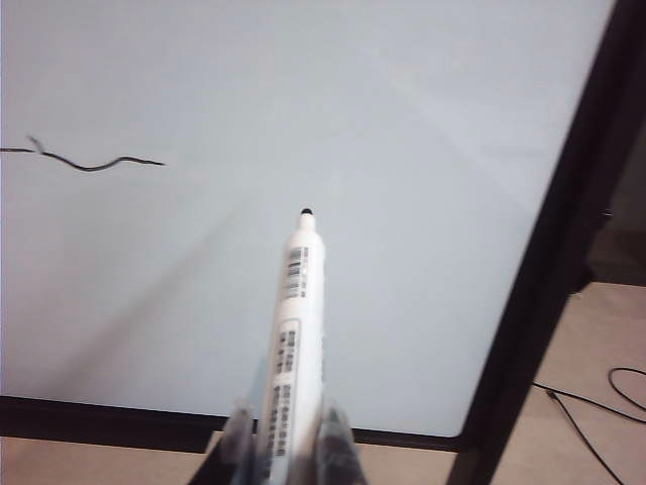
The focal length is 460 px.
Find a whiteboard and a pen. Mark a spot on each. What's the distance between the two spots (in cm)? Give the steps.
Whiteboard: at (404, 132), depth ~ 29.5 cm
Pen: at (294, 334), depth ~ 10.5 cm
Difference across the image ~ 10.7 cm
Depth difference = 29.5 - 10.5 = 19.0 cm
Distance = sqrt(difference across the image**2 + depth difference**2) = sqrt(10.7**2 + 19.0**2) = 21.8 cm
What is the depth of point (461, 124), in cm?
29.2
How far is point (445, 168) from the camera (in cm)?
30.4
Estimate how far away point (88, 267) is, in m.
0.343
